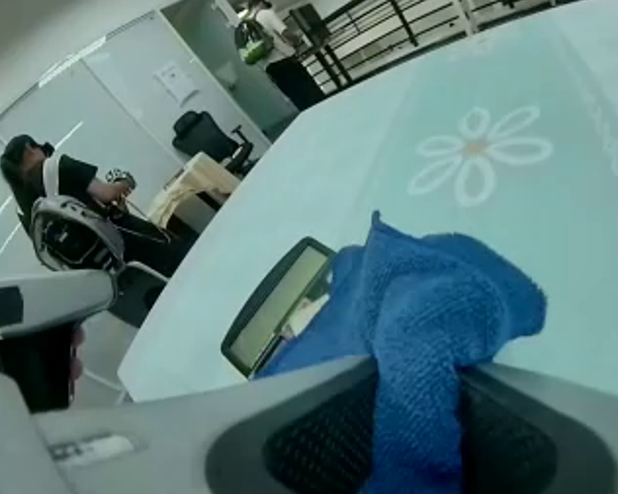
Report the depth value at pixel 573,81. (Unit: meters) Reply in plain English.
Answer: The depth is 0.192 meters.
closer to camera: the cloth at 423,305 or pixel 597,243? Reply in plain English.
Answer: The cloth at 423,305.
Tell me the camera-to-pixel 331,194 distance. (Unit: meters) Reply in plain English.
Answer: 0.382 meters, roughly.
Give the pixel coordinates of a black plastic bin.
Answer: I'd need a view that shows the black plastic bin, and this one doesn't.
